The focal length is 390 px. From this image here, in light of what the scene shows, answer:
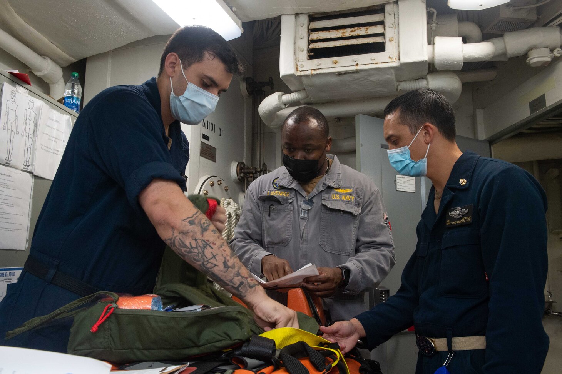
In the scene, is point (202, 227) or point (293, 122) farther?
point (293, 122)

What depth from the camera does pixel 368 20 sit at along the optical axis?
125 inches

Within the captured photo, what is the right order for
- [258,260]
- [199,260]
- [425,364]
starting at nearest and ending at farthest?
1. [199,260]
2. [425,364]
3. [258,260]

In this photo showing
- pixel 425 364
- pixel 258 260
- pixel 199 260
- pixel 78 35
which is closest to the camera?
pixel 199 260

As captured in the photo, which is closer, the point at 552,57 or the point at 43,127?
the point at 43,127

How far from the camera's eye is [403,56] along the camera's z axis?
307 cm

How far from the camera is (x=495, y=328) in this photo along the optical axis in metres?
1.18

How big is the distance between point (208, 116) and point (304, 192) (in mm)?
1682

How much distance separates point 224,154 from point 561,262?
3907 mm

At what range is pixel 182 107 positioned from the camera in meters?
1.51

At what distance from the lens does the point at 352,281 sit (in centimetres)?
191

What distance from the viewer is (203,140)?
3457 mm

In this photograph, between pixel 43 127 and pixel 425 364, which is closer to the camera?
pixel 425 364

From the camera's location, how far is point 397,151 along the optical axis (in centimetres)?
176

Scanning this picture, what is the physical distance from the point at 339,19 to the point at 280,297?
2.34 m

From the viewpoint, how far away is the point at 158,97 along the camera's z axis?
147 cm

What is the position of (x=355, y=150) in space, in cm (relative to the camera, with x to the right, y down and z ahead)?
(82, -40, 436)

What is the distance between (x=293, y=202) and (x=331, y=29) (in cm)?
181

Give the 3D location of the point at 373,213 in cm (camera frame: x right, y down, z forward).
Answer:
(52, 15, 219)

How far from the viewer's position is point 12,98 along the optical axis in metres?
2.14

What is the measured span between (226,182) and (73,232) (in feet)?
9.24

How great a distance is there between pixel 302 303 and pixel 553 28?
10.5 feet

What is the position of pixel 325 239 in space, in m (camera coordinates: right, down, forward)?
(0.24, 0.29, 2.15)
